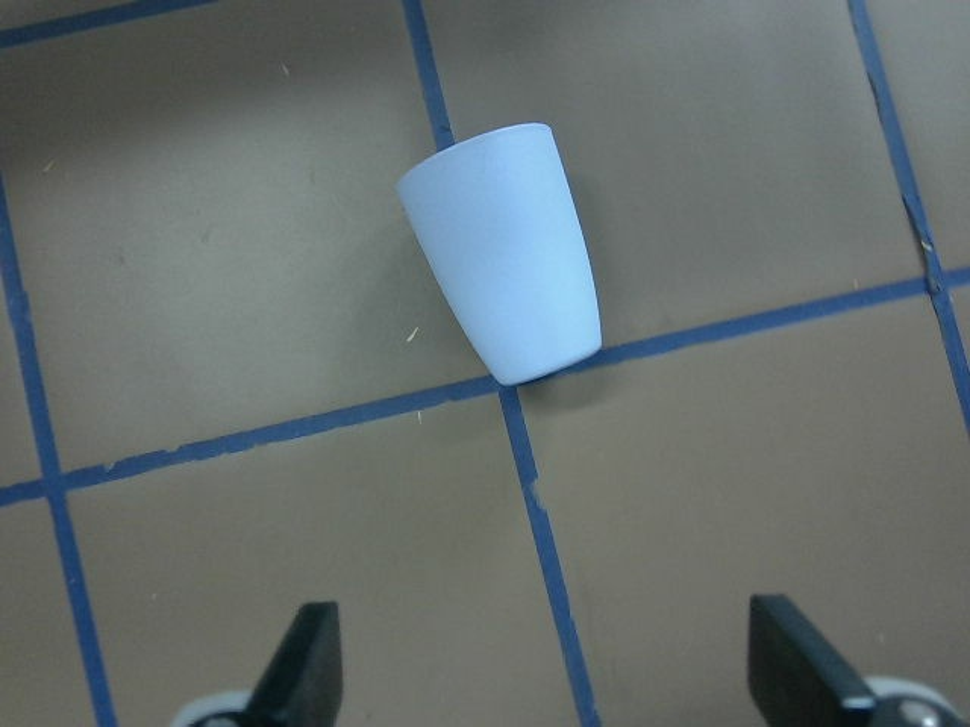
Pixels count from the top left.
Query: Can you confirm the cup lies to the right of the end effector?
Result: no
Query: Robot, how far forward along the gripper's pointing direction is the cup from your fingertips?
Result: about 0.153 meters
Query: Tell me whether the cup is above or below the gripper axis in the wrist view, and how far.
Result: up by 0.110 meters
